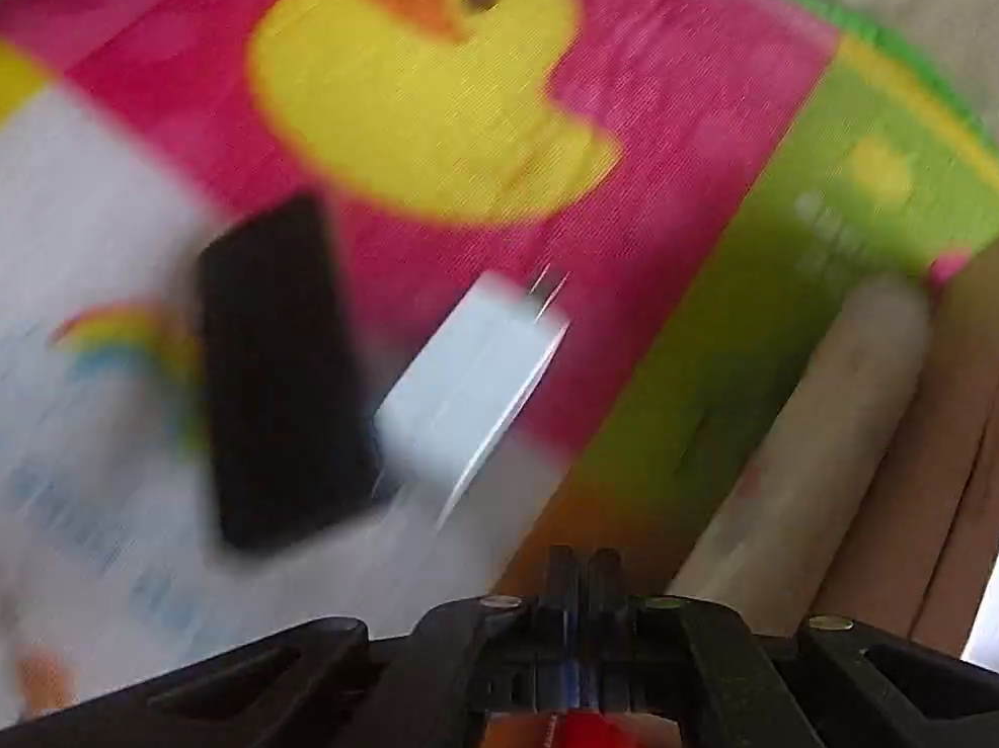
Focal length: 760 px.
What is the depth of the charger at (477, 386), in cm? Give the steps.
Real size: about 2.4 cm
Opposite edges: (421, 348), (519, 414)
Size in the image = sqrt((519 - 421)^2 + (414 - 348)^2) = 118 px
Depth = focal length * real size / size in the image = 760 * 2.4 / 118 = 15.5 cm
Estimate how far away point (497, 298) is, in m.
0.162
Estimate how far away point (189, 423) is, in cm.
15.7
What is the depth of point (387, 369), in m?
0.176
